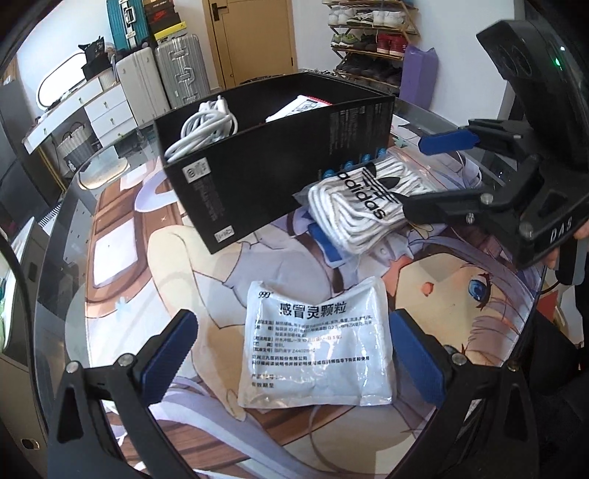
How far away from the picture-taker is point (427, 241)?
0.147 metres

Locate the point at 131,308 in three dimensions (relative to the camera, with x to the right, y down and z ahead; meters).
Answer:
(-0.117, 0.046, 0.129)

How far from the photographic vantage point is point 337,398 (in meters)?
0.091

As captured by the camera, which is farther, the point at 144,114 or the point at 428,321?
the point at 144,114

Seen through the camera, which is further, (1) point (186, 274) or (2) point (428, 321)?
(1) point (186, 274)

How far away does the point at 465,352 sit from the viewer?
96 mm

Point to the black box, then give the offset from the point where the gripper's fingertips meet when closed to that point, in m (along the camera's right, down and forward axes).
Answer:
(279, 162), offset (-0.008, -0.085, 0.001)

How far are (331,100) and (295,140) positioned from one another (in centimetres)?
12.1

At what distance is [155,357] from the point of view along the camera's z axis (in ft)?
0.215

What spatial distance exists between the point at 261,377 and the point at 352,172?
0.142 metres

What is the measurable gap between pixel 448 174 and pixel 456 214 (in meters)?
0.151

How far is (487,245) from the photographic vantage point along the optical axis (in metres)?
0.139

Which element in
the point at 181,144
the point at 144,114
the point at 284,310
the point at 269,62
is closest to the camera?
the point at 181,144

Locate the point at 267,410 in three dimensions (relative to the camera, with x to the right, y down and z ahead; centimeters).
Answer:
(-1.3, 8.4, 9.2)

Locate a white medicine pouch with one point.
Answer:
[316, 342]

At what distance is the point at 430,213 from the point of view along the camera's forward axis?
0.105 m

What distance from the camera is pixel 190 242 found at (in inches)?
6.33

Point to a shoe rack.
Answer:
(367,33)

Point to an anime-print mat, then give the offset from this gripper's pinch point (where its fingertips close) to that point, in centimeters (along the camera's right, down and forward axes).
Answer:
(154,257), offset (-10.9, -2.5, 2.4)

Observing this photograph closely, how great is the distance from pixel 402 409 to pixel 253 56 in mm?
2696

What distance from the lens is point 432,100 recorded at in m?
1.132
